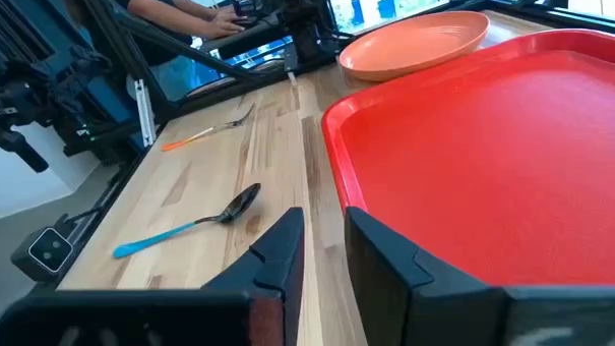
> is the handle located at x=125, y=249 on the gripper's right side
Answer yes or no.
no
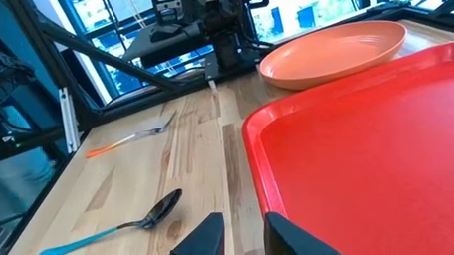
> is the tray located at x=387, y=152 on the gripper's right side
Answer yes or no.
yes
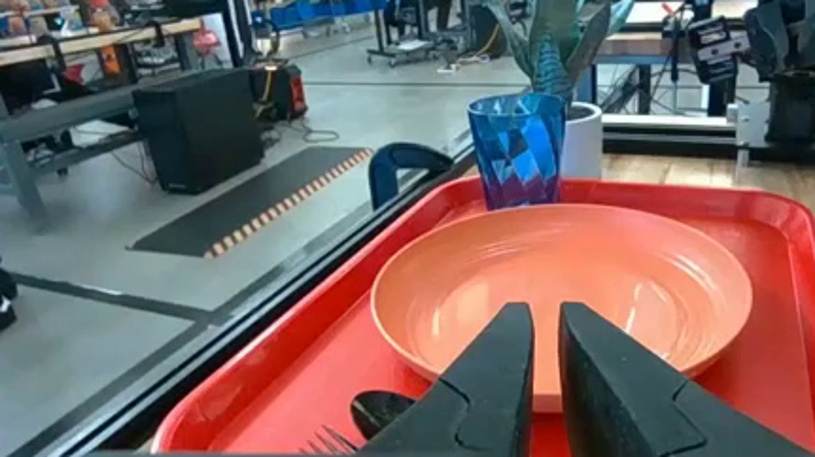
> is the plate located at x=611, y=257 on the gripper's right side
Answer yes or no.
yes
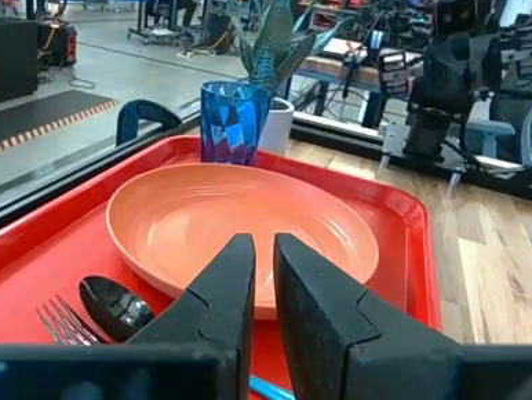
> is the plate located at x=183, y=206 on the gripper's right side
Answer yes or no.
no
